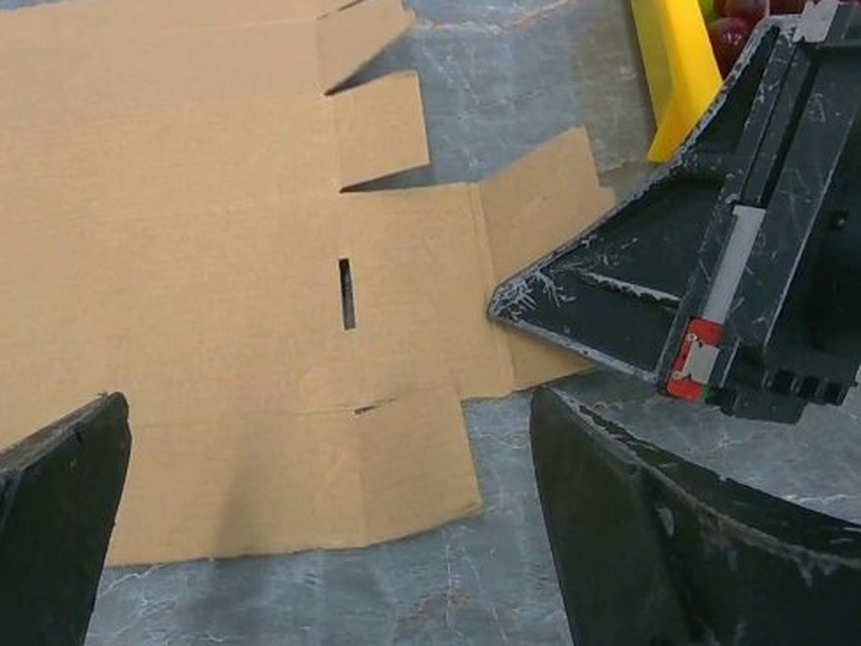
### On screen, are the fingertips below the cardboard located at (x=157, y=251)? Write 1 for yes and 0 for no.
1.

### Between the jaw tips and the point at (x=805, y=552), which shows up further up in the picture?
The jaw tips.

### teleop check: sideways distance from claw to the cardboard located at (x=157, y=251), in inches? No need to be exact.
Left 3 inches.

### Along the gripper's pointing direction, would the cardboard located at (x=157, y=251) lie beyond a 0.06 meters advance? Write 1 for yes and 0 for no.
1

